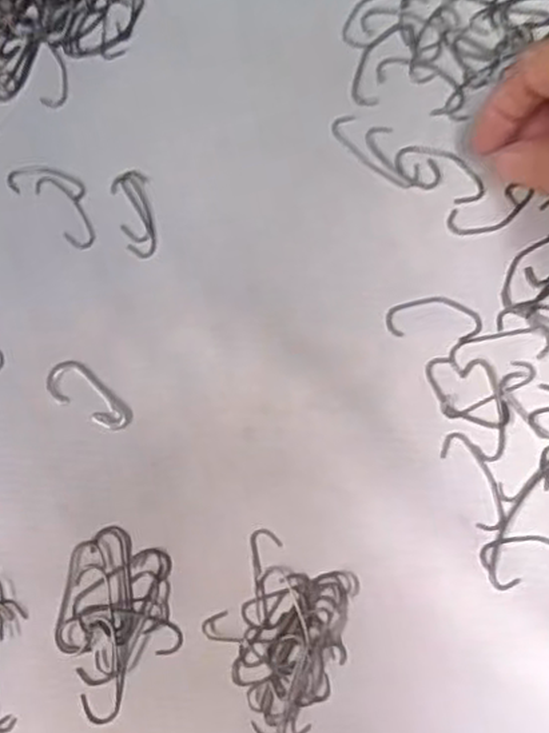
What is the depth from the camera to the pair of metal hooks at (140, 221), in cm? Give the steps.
Edge pixels: (127, 171), (143, 259)
Actual size across the view ≈ 3.7 cm
Size in pixels = √((143 - 127)² + (259 - 171)²) = 89 px
Focal length ≈ 850 px
Distance from the camera = focal length · actual size / size in pixels = 850 · 3.7 / 89 = 35.3 cm
